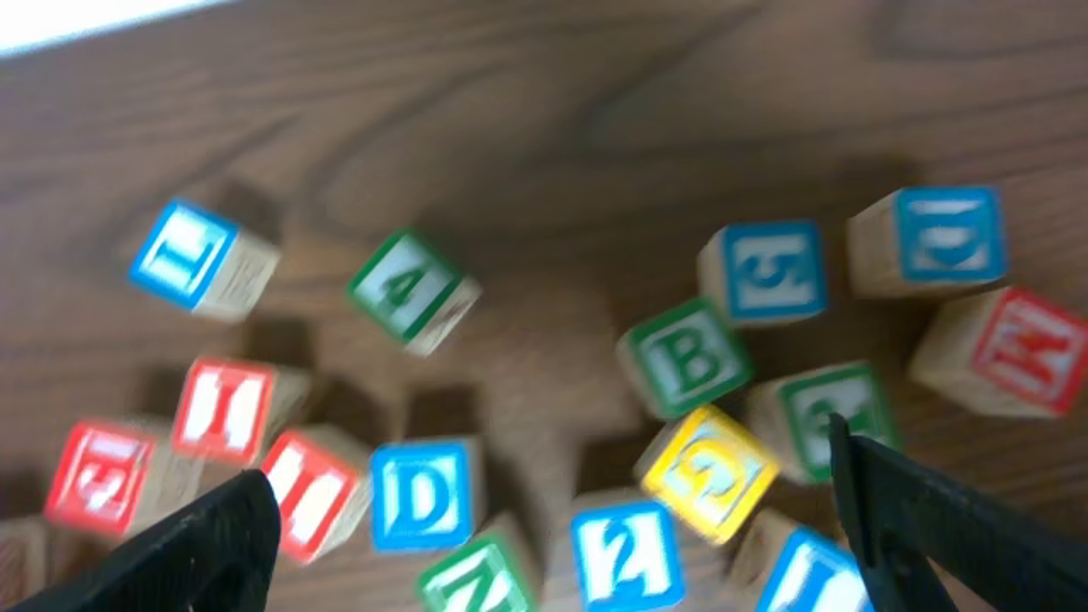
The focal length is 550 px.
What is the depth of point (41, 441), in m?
0.213
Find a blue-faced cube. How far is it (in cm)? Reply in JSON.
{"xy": [206, 264], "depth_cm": 18.9}
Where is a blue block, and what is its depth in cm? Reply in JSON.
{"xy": [425, 521], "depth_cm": 16.8}
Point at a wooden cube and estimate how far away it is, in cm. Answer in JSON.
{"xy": [998, 357], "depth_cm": 16.6}
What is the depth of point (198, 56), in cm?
23.9
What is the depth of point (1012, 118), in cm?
20.9
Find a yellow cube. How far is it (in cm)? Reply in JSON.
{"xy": [708, 468], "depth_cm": 16.6}
